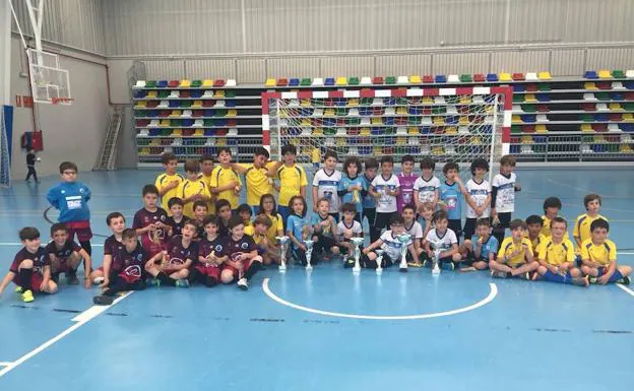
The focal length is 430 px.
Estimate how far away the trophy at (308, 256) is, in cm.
530.9
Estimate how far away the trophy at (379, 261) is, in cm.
516.8
